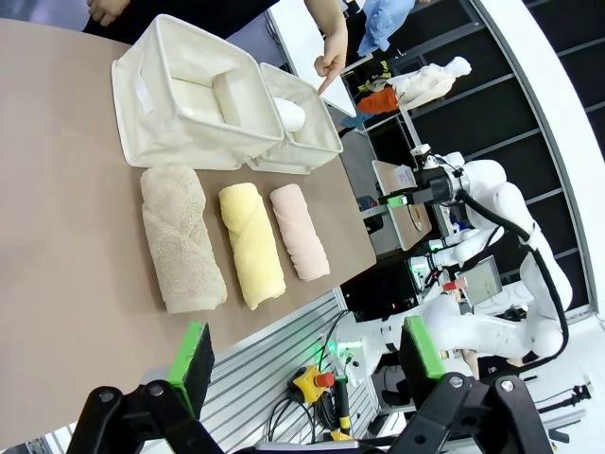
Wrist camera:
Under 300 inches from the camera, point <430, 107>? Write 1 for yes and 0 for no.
1
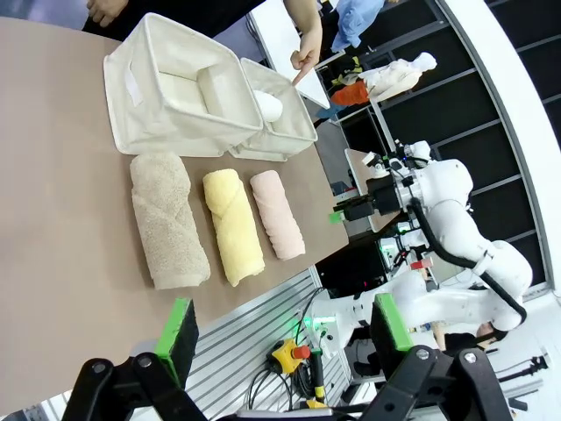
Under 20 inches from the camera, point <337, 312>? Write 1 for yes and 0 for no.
0
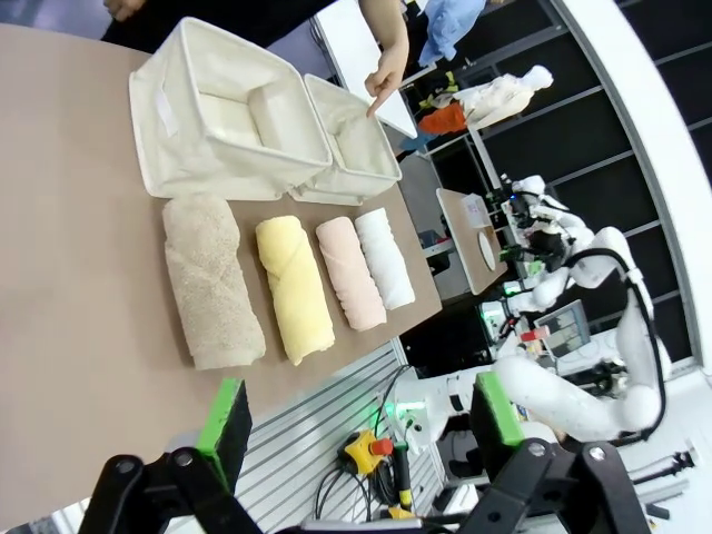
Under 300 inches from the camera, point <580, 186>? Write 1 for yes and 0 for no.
1
